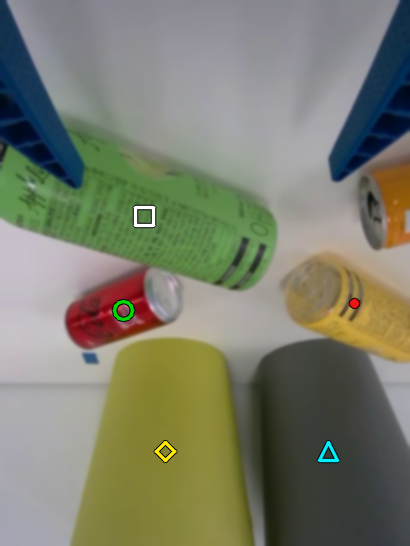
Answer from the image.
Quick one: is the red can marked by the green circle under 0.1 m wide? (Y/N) Y
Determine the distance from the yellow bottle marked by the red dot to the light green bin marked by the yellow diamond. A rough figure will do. Approx. 0.23 m
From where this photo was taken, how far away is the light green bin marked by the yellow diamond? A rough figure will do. Approx. 0.33 m
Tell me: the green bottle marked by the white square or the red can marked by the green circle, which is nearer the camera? The green bottle
